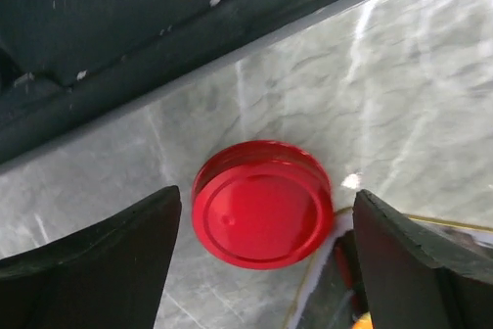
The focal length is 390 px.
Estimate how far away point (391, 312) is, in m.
0.101
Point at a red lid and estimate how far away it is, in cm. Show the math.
Location: (262, 216)
Opposite edges: (193, 205), (331, 205)
Size in the image = 331 - 193 = 138 px
True size ≈ 5.9 cm
Distance = focal length × true size / size in the image = 390 × 5.9 / 138 = 16.7 cm
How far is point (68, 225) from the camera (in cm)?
18.0
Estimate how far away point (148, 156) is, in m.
0.164
